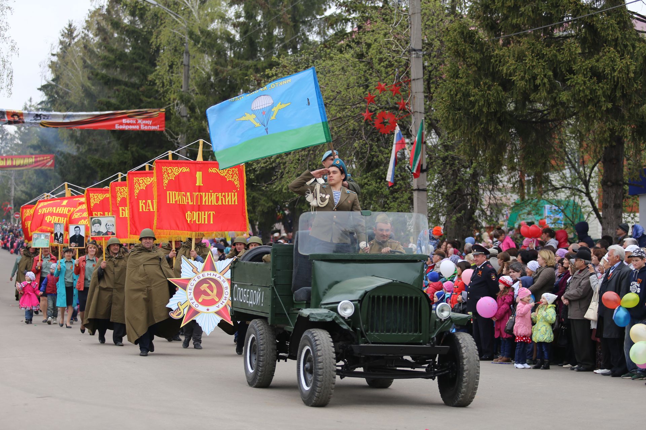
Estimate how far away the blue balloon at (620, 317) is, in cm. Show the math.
Opposite edges: (621, 305), (621, 327)
Actual size ≈ 28.6 cm
Size in pixels = 327 - 305 = 22 px
Focal length ≈ 820 px
Depth = focal length × actual size / size in pixels = 820 × 28.6 / 22 = 1066.0 cm
